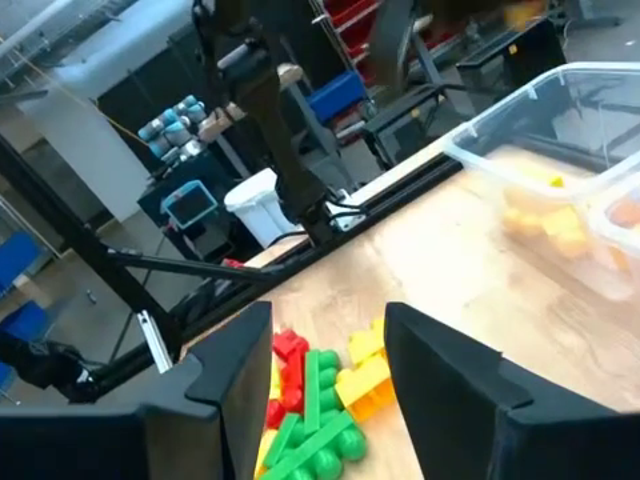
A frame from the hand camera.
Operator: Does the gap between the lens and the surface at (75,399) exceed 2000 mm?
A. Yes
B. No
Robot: B. No
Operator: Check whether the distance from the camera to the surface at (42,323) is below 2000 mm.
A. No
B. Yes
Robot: A. No
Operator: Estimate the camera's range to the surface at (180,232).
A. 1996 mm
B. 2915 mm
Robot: B. 2915 mm
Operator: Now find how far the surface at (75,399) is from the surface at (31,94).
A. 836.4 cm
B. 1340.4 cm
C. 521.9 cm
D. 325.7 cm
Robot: C. 521.9 cm
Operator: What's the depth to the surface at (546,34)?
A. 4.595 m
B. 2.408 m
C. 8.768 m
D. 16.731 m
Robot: B. 2.408 m
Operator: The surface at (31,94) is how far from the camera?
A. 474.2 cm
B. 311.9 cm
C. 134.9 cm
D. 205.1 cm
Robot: A. 474.2 cm
